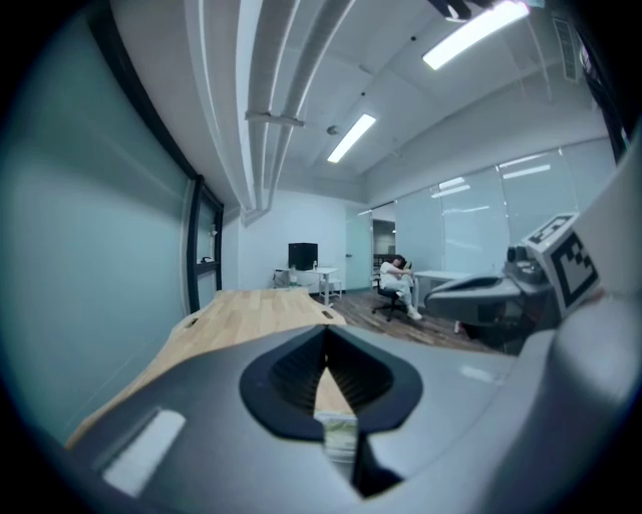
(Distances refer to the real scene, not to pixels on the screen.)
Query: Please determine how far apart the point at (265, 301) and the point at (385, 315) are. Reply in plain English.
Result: The direct distance between the point at (265, 301) and the point at (385, 315) works out to 2.26 m.
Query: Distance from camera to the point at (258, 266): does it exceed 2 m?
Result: Yes.
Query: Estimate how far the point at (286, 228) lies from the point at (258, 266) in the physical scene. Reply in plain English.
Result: The distance separating the point at (258, 266) and the point at (286, 228) is roughly 1.06 m.
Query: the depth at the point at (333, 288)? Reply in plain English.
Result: The distance from the camera to the point at (333, 288) comes out to 3.70 m.
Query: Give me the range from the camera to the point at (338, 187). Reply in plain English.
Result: The point at (338, 187) is at a depth of 4.06 m.
